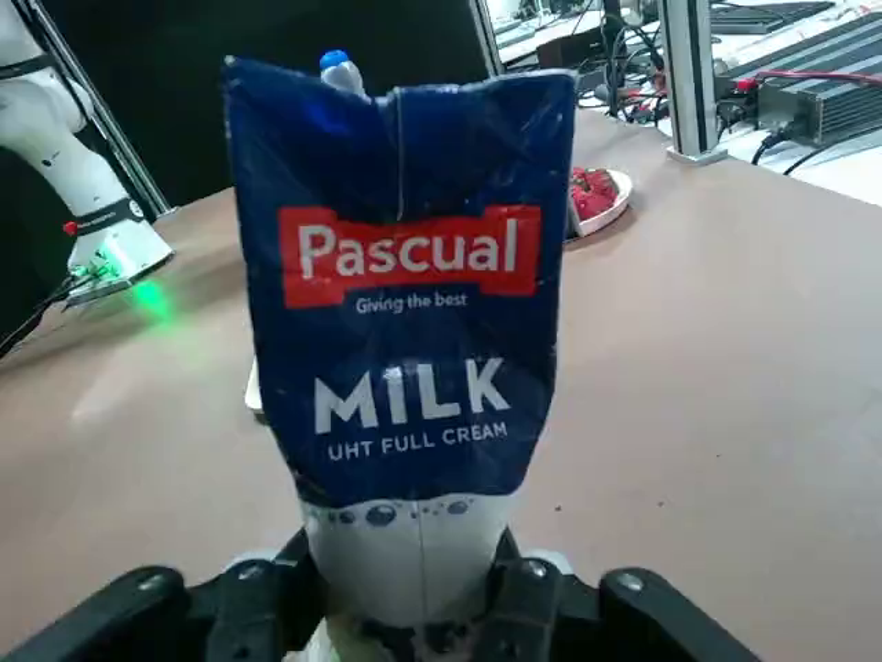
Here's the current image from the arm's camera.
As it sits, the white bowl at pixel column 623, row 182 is 0.021 metres tall.
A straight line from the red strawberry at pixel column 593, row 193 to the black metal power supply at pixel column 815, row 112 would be 0.250 metres long.
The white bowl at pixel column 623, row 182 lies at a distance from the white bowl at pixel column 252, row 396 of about 0.476 metres.
